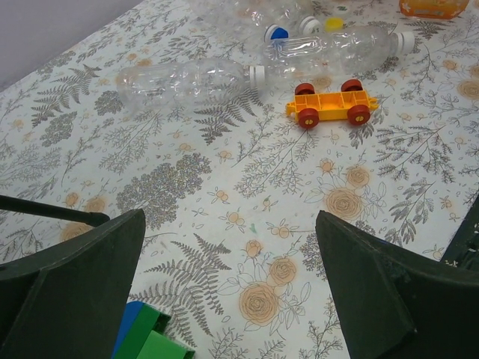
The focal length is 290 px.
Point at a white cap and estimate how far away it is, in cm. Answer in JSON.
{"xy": [406, 40], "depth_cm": 40.4}
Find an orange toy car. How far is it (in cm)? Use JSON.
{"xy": [352, 105], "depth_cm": 39.1}
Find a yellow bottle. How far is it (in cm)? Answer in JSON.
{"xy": [447, 13], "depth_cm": 46.2}
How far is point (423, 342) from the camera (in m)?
0.068
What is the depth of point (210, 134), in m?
0.416
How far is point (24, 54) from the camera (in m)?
0.543
